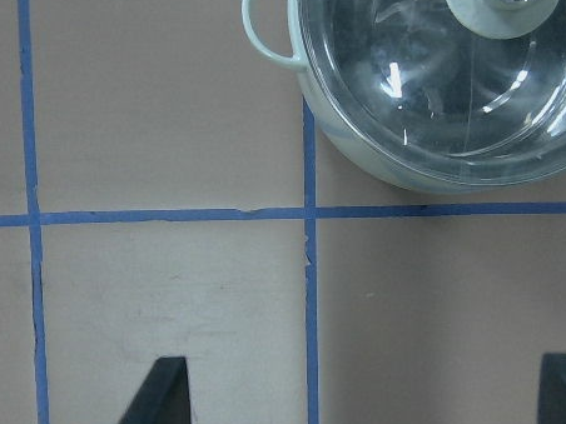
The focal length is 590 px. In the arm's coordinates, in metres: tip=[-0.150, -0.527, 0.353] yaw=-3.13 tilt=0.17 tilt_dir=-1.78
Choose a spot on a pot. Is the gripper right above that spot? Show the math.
Pot: at (501, 88)
Where the gripper would land: (329, 257)
Error right in the image: about 0.116 m
Error up in the image: about 0.123 m
Image right, in the arm's axes = (cos(yaw), sin(yaw)) = (cos(-3.13), sin(-3.13)) = (-1.000, -0.012)
Image up, in the arm's axes = (-sin(yaw), cos(yaw)) = (0.012, -1.000)
Move = error right * image right + error up * image up = 0.116 * (-1.000, -0.012) + 0.123 * (0.012, -1.000) = (-0.115, -0.124) m
Target = tip + move = (-0.150, -0.527) + (-0.115, -0.124) = (-0.265, -0.651) m
Distance to move = sqrt((-0.115)^2 + (-0.124)^2) = 0.169 m
Lined up (within 0.02 m)? 0.169 >= 0.02, so no
